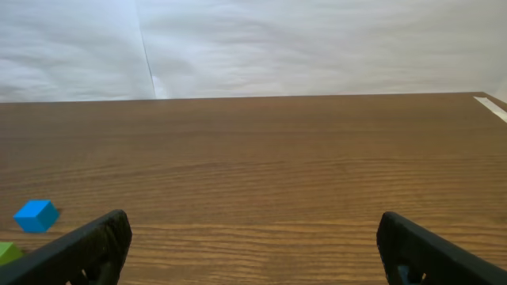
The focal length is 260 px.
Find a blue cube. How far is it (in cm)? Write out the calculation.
Position in the image: (36, 214)
Edge pixels: (25, 204), (49, 228)
Size in the image = sqrt((49 - 25)^2 + (228 - 204)^2) = 34 px
Real size: about 4.0 cm
Depth = focal length * real size / size in the image = 260 * 4.0 / 34 = 30.6 cm
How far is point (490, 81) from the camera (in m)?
0.622
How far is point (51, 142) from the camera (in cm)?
47.4
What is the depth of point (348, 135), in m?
0.475
